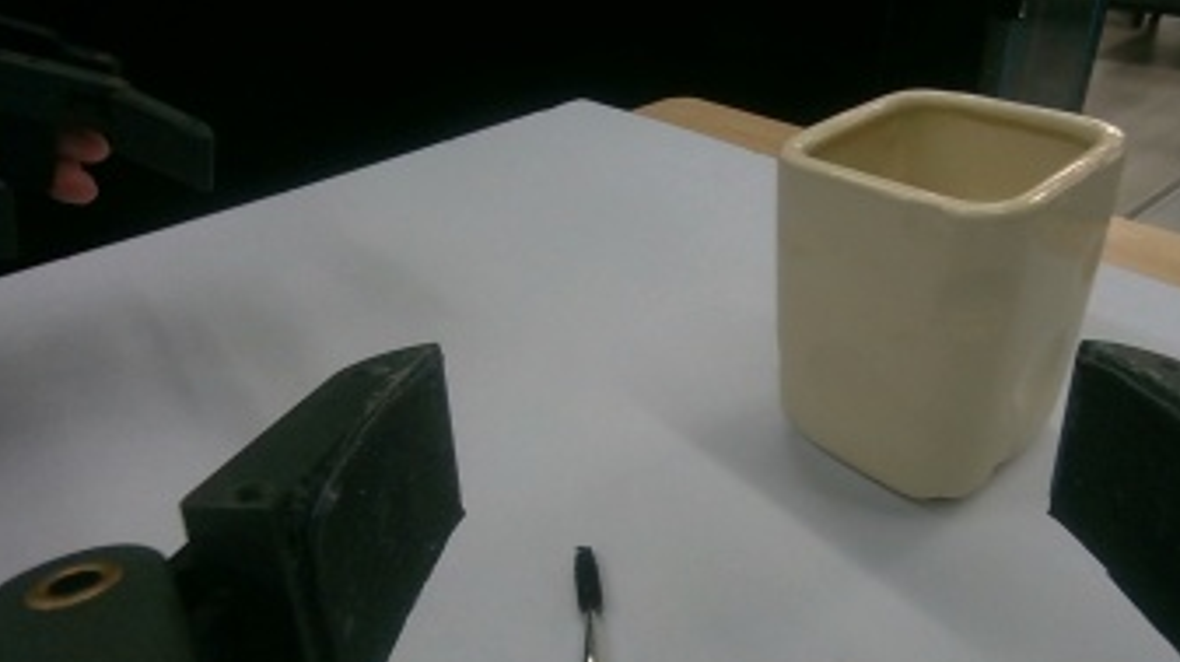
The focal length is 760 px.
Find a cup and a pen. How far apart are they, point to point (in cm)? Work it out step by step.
Cup: at (929, 390), depth ≈ 22.2 cm
Pen: at (586, 572), depth ≈ 23.8 cm
Offset across the image ≈ 11.7 cm
Depth offset = 23.8 - 22.2 = 1.6 cm
Straight-line distance = sqrt(offset across the image^2 + depth offset^2) = sqrt(11.7^2 + 1.6^2) = 11.8 cm
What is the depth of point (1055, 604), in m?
0.221
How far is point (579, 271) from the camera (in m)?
0.404
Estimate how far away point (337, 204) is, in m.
0.502
